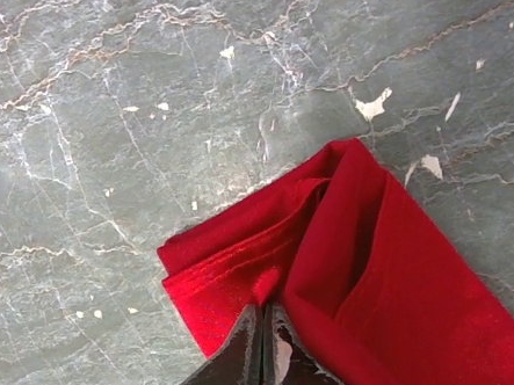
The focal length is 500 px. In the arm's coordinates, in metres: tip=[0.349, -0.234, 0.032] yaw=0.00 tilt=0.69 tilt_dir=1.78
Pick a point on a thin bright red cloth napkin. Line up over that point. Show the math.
Thin bright red cloth napkin: pixel (328, 245)
Spot straight below the gripper: (274, 298)
Offset right in the image ≈ 0.018 m
Offset up in the image ≈ 0.021 m
Image right, in the arm's axes = (cos(yaw), sin(yaw)) = (cos(0.00), sin(0.00)) = (1.000, 0.000)
Image up, in the arm's axes = (-sin(yaw), cos(yaw)) = (0.000, 1.000)
Move = offset right × image right + offset up × image up = 0.018 × (1.000, 0.000) + 0.021 × (0.000, 1.000) = (0.018, 0.021) m
Goal = tip + move = (0.349, -0.234) + (0.018, 0.021) = (0.367, -0.213) m
Length of the move = √(0.018² + 0.021²) = 0.028 m
Lined up already (within 0.02 m)? 0.028 ≥ 0.02, so no
